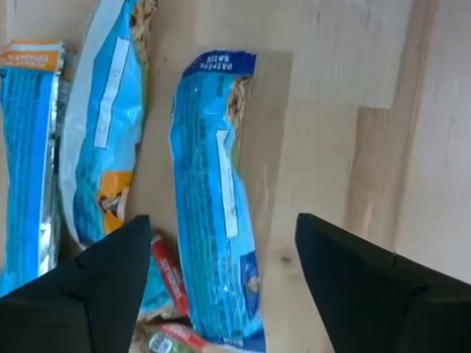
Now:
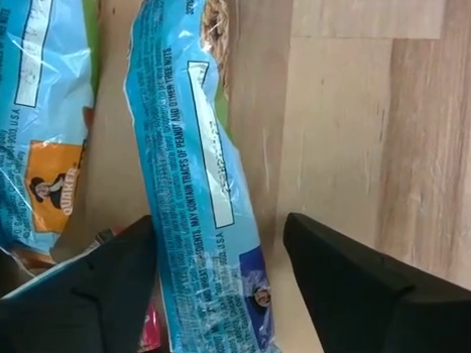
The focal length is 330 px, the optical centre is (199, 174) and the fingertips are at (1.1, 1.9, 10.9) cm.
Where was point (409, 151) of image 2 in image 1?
[366, 185]
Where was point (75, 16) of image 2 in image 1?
[135, 84]
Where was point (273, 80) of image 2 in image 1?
[273, 129]
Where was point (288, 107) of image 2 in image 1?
[284, 150]
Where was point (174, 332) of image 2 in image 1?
[192, 304]
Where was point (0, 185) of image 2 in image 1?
[81, 203]
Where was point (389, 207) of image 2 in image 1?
[350, 224]
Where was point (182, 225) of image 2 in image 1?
[204, 235]
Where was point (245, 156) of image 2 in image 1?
[249, 185]
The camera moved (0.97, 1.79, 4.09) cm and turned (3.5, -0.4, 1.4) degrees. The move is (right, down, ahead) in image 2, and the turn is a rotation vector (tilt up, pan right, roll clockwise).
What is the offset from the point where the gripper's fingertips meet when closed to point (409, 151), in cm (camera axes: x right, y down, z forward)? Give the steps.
In image 1: (366, 185)
Lens distortion: small
Corrected for the turn = (366, 185) rotated by (-3.5, 0.4, -1.4) degrees = (370, 201)
Parallax in y = 201 − 151 = 50 px
Pixels from centre = 201 − 174 = 27 px
Depth = (focal length × move down − pixels from centre × move ahead) ÷ parallax = (330 × 1.79 − 27 × 4.09) ÷ 50 = (590.7 − 110.43) ÷ 50 = 480.27 ÷ 50 = 9.6 cm
Right of the camera = (x − centre x) × depth ÷ focal length = (409 − 199) × 9.6 ÷ 330 = 6.1 cm
Down from the camera = (y − centre y) × depth ÷ focal length = (151 − 174) × 9.6 ÷ 330 = -0.7 cm
Offset = (right, down, depth) − fingertips = (6.1, -0.7, 9.6) − (1.1, 1.9, 10.9) = (5.0, -2.6, -1.3) cm
If I closed now, would that point be between the fingertips? no
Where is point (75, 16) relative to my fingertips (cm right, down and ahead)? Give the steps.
In image 1: (135, 84)
Lens distortion: small
Corrected for the turn = (135, 84) rotated by (-3.5, 0.4, -1.4) degrees = (136, 107)
Parallax in y = 107 − 16 = 91 px
Pixels from centre = 107 − 174 = -67 px
Depth = (focal length × move down − pixels from centre × move ahead) ÷ parallax = (330 × 1.79 − (-67) × 4.09) ÷ 91 = (590.7 − (-274.03)) ÷ 91 = 864.73 ÷ 91 = 9.5 cm
Right of the camera = (x − centre x) × depth ÷ focal length = (75 − 199) × 9.5 ÷ 330 = -3.6 cm
Down from the camera = (y − centre y) × depth ÷ focal length = (16 − 174) × 9.5 ÷ 330 = -4.5 cm
Offset = (right, down, depth) − fingertips = (-3.6, -4.5, 9.5) − (1.1, 1.9, 10.9) = (-4.7, -6.4, -1.4) cm
If I closed now, would that point be between the fingertips? no
